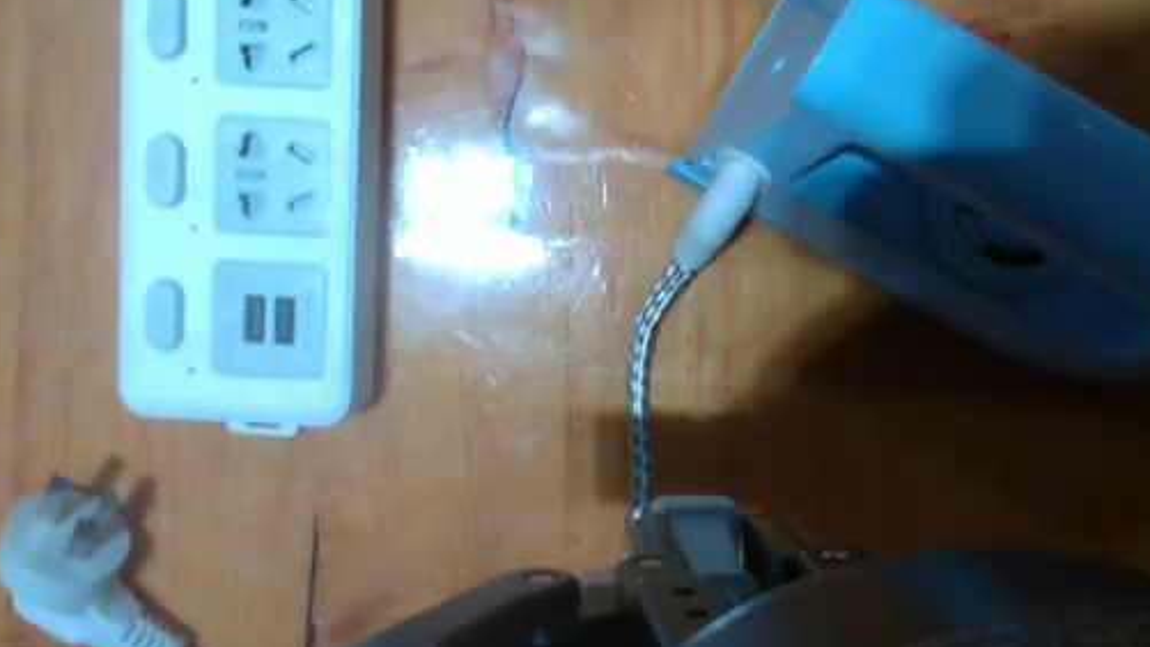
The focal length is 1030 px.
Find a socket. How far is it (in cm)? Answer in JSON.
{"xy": [251, 166], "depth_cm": 29.8}
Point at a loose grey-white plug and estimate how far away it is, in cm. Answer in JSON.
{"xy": [67, 544], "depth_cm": 31.7}
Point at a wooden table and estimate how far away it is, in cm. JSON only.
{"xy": [469, 464], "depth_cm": 33.4}
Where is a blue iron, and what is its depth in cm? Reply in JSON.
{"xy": [997, 189], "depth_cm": 22.8}
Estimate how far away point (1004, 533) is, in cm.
32.3
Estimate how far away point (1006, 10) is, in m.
0.307
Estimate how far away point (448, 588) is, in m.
0.339
